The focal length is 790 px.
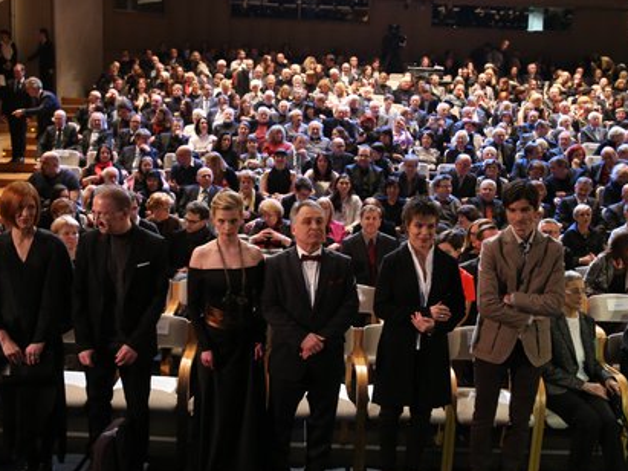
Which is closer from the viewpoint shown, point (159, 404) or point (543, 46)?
point (159, 404)

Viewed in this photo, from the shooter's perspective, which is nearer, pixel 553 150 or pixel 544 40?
pixel 553 150

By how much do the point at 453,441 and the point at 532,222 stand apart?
41.9 inches

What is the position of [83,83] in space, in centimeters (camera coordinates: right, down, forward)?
(-406, -267, 1370)

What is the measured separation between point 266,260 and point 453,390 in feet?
3.38

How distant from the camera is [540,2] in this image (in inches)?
636

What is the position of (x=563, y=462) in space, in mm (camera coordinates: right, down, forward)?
(1235, 1127, 3946)

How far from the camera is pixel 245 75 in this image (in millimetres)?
11892

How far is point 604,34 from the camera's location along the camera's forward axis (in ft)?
53.6

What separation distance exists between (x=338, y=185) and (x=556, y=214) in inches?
76.8

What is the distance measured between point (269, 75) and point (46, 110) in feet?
11.6

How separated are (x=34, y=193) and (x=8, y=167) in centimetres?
634

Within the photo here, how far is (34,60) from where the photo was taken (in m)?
12.3

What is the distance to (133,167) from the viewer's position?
7560 millimetres

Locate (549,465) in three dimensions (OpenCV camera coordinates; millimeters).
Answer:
(1151, 1127, 3892)

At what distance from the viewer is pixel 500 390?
3.72m

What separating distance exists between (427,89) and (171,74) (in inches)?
150

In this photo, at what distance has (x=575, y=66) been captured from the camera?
52.4ft

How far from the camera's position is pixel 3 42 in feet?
35.1

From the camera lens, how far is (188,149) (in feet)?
22.6

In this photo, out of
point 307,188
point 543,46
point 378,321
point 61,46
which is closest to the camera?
point 378,321

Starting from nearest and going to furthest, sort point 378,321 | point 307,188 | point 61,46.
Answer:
point 378,321 < point 307,188 < point 61,46
